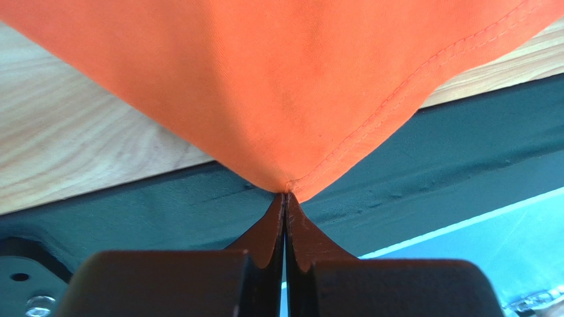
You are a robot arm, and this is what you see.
What's the camera's distance to the spot at (x=551, y=236)? [cm]
32.7
Let me know the depth of the spot at (x=231, y=260). [cm]
3.2
Is the spot at (x=121, y=228) at less than 20 cm from the camera? Answer yes or no.
yes
Need the closer of the spot at (x=352, y=223) and the spot at (x=484, y=51) to the camera.
spot at (x=484, y=51)
